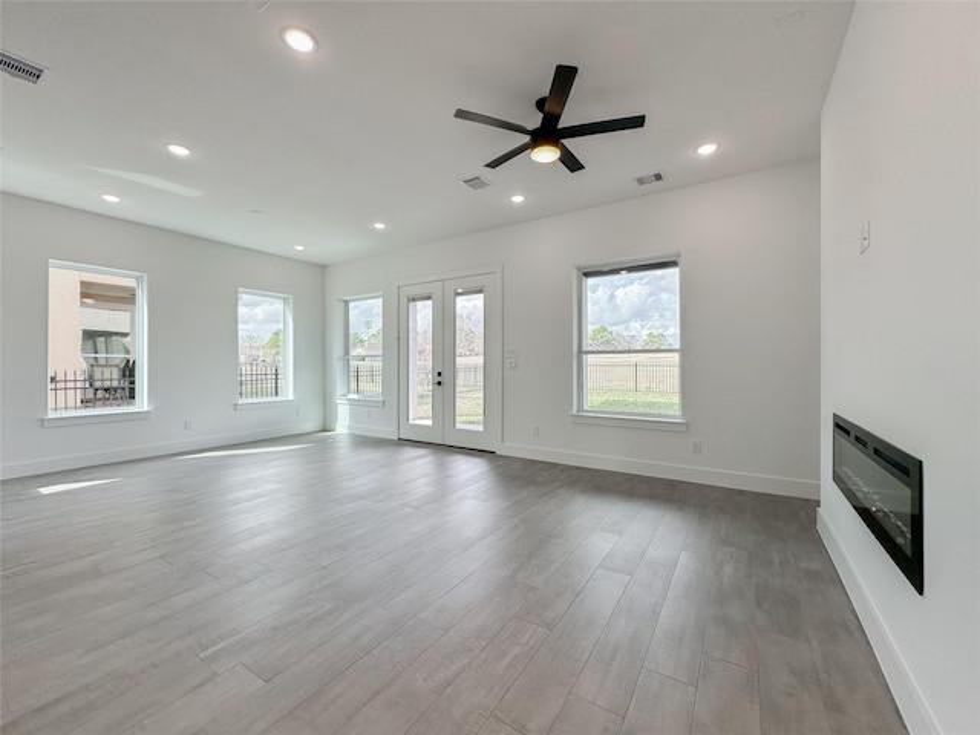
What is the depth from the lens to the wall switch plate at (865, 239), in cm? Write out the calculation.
Opposite edges: (866, 221), (864, 253)
Real span across the line of sight ≈ 14.8 cm
Span in the image = √((866 - 864)² + (253 - 221)²) = 32 px
Focal length ≈ 410 px
Distance = focal length · real span / span in the image = 410 · 14.8 / 32 = 189.6 cm
